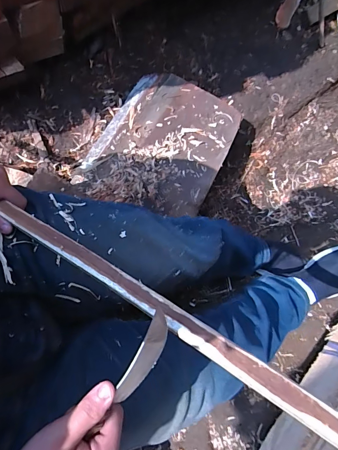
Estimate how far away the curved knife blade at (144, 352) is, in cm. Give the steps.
Edge pixels: (163, 313), (115, 403)
Actual span: about 8.5 cm
Span in pixels = sqrt((163 - 115)^2 + (403 - 313)^2) = 102 px
Focal length: about 310 px
Depth = focal length * actual span / span in pixels = 310 * 8.5 / 102 = 25.8 cm
